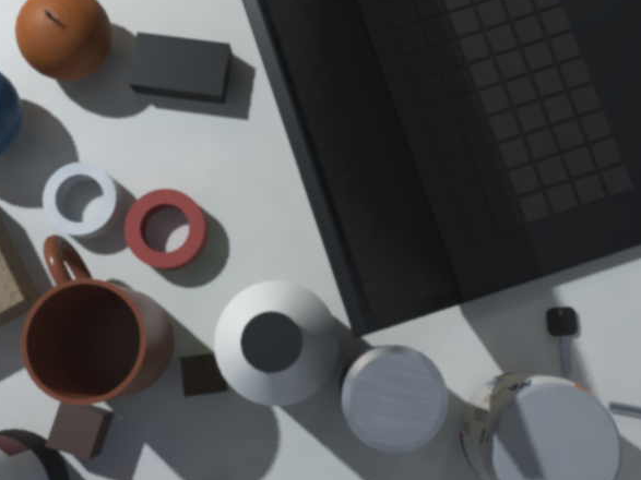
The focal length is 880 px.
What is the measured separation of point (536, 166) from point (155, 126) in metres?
0.256

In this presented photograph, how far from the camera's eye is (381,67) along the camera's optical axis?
0.583 meters

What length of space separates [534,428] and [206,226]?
9.56 inches

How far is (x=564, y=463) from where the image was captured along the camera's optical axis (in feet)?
1.522

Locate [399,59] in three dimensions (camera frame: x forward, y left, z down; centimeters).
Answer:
(58.4, -5.2, -12.1)

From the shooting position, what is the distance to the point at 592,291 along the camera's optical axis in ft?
1.888

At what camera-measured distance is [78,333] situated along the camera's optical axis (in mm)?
571

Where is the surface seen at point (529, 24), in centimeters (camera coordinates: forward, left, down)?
(58.5, -13.9, -14.4)

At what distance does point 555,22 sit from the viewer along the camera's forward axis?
0.585 metres

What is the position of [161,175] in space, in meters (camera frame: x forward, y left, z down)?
(0.588, 0.107, -0.044)

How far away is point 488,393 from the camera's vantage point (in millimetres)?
518

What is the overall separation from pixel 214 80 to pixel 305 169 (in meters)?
0.216

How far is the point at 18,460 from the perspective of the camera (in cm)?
49.8

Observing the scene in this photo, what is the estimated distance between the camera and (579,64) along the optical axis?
581 mm

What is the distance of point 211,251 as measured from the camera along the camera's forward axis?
58.1 centimetres
